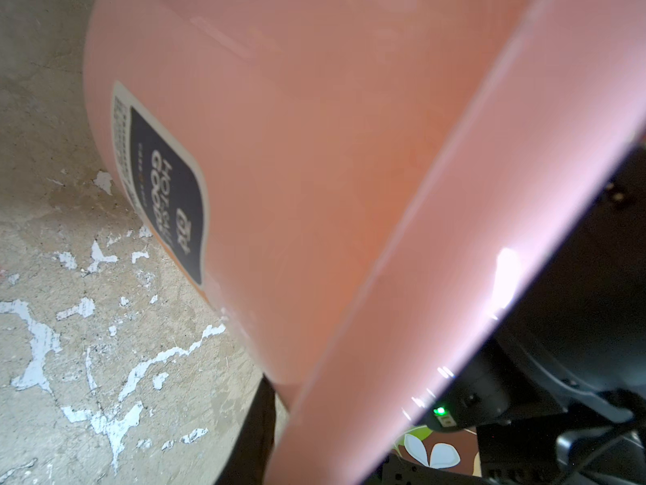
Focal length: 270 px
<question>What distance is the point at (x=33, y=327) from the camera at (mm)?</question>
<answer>roughly 158 millimeters</answer>
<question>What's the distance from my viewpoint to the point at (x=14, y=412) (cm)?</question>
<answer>roughly 15 centimeters</answer>
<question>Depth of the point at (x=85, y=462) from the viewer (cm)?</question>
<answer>roughly 18 centimeters</answer>
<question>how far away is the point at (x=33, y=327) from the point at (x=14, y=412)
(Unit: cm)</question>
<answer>roughly 5 centimeters</answer>
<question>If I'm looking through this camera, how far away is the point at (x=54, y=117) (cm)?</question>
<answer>roughly 17 centimeters</answer>
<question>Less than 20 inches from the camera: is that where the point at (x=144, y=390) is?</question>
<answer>yes</answer>
